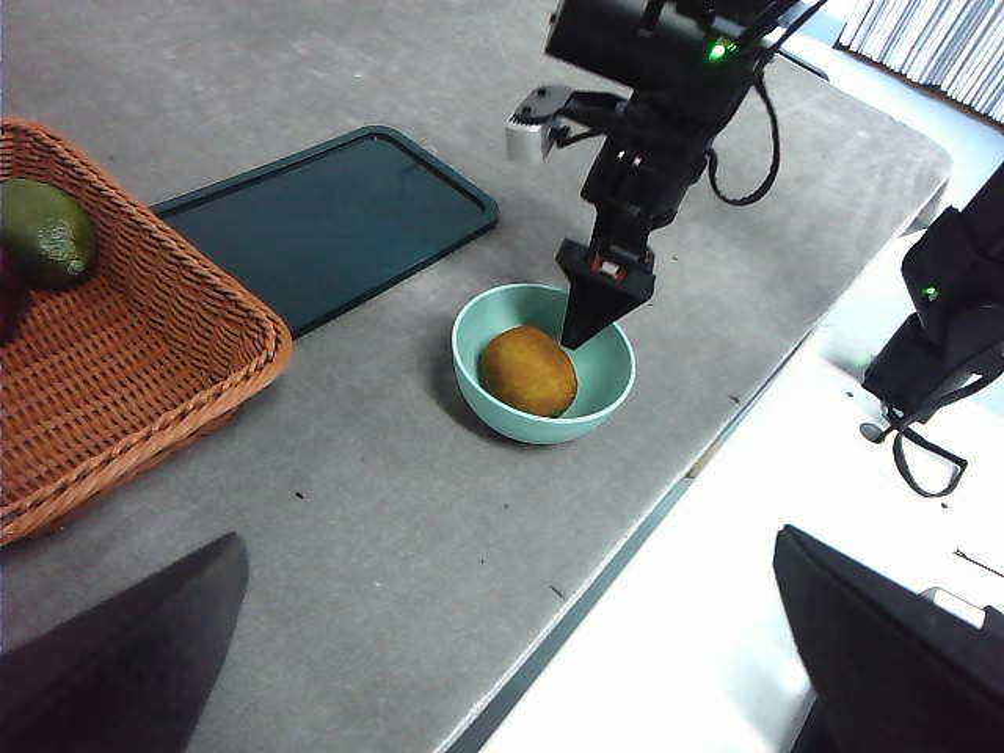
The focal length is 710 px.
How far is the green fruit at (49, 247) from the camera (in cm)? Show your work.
Actual size: about 6.4 cm
Endpoints: (49, 184), (49, 287)
Apparent size = 287 - 184 = 103 px
Depth = focal length * actual size / apparent size = 710 * 6.4 / 103 = 44.1 cm
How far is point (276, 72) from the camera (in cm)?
69.9
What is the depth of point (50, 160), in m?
0.474
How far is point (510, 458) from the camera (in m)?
0.460
